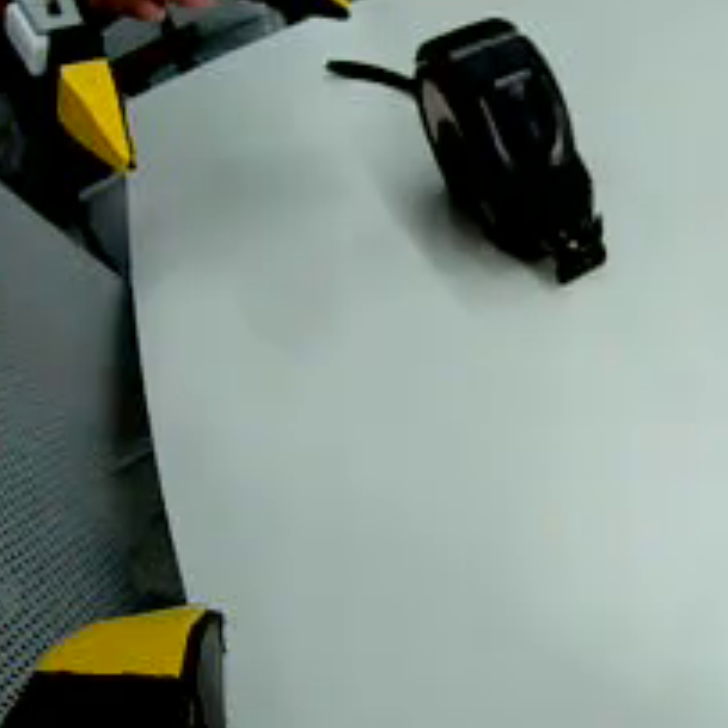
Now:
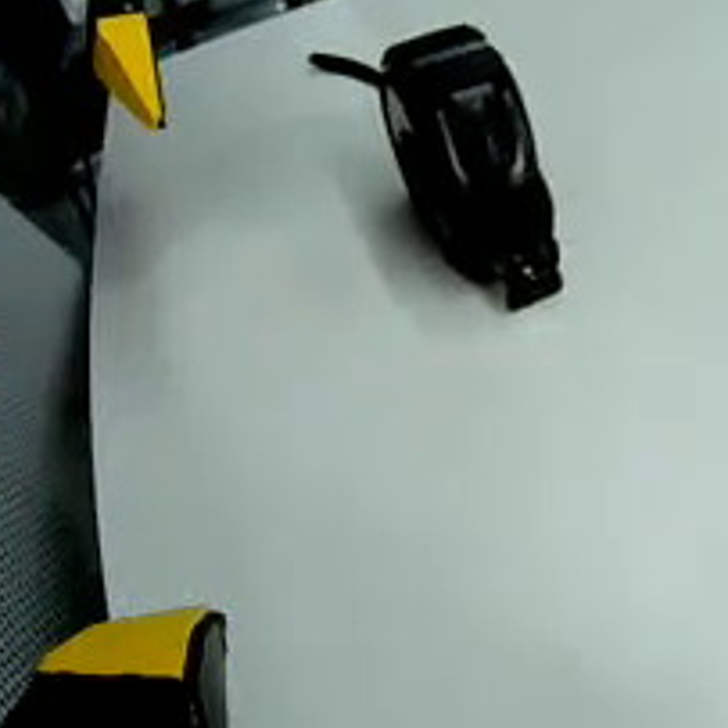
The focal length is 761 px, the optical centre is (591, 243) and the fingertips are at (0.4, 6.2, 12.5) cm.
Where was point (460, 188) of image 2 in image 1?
[505, 170]
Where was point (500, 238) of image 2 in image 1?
[544, 217]
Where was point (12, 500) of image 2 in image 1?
[71, 506]
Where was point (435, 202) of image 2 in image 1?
[477, 189]
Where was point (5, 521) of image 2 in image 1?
[65, 528]
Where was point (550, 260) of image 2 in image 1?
[594, 233]
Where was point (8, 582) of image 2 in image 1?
[70, 591]
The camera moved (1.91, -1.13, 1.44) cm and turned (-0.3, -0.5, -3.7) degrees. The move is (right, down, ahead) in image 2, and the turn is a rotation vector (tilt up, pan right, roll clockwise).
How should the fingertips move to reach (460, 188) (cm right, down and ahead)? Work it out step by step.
Match in image 1: (505, 170)
Lens distortion: small
Corrected for the turn = (505, 170) rotated by (0.3, 0.5, 3.7) degrees = (517, 161)
Shift in x = 517 - 460 = 57 px
Pixels from centre = 517 - 591 = -74 px
Depth = (focal length * move right - pixels from centre * move ahead) / shift = (761 * 1.91 - (-74) * 1.44) / 57 = (1453.51 - (-106.56)) / 57 = 1560.07 / 57 = 27.4 cm
Right of the camera = (x - centre x) * depth / focal length = (460 - 591) * 27.4 / 761 = -4.7 cm
Down from the camera = (y - centre y) * depth / focal length = (188 - 243) * 27.4 / 761 = -2.0 cm
From the fingertips = (right, down, depth) - fingertips = (-4.7, -2.0, 27.4) - (0.4, 6.2, 12.5) = (-5.1, -8.2, 14.9) cm
Is that point where the fingertips would close? no
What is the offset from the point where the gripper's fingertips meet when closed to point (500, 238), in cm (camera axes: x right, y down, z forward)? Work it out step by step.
Match in image 1: (544, 217)
Lens distortion: small
Corrected for the turn = (544, 217) rotated by (0.3, 0.5, 3.7) degrees = (553, 210)
Shift in x = 553 - 500 = 53 px
Pixels from centre = 553 - 591 = -38 px
Depth = (focal length * move right - pixels from centre * move ahead) / shift = (761 * 1.91 - (-38) * 1.44) / 53 = (1453.51 - (-54.72)) / 53 = 1508.23 / 53 = 28.5 cm
Right of the camera = (x - centre x) * depth / focal length = (500 - 591) * 28.5 / 761 = -3.4 cm
Down from the camera = (y - centre y) * depth / focal length = (238 - 243) * 28.5 / 761 = -0.2 cm
From the fingertips = (right, down, depth) - fingertips = (-3.4, -0.2, 28.5) - (0.4, 6.2, 12.5) = (-3.8, -6.4, 16.0) cm
Is that point where the fingertips would close? no
